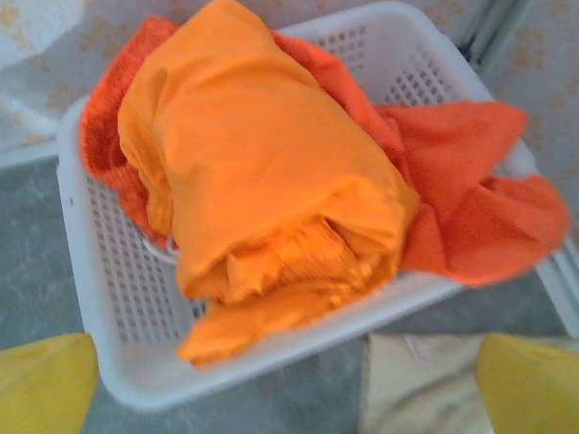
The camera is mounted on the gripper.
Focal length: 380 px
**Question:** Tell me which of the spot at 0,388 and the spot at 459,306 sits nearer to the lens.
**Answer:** The spot at 0,388 is the nearer one.

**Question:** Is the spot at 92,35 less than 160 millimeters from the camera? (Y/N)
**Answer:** N

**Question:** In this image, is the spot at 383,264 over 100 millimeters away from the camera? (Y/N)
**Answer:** Y

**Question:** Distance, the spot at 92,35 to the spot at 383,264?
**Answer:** I get 335 millimeters.

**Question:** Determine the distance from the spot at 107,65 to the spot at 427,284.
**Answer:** roughly 368 millimeters

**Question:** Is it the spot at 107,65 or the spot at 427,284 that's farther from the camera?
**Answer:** It would be the spot at 107,65.

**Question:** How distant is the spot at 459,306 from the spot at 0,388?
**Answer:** The distance is about 363 millimeters.

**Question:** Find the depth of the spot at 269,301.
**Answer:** Depth: 255 millimeters.

